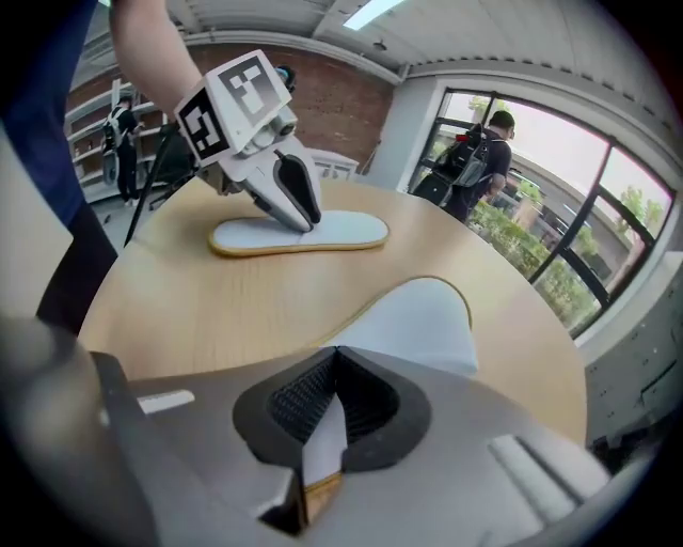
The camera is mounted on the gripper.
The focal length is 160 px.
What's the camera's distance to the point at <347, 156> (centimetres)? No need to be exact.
It's about 298 centimetres away.
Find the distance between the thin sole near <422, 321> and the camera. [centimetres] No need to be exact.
Its depth is about 16 centimetres.
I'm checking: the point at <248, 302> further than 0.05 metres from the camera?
Yes
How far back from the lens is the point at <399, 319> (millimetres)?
Roughly 154 millimetres from the viewpoint.
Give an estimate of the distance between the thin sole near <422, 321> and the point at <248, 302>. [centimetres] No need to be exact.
Just about 17 centimetres.
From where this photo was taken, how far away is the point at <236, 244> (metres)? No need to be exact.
It's 0.17 metres away.
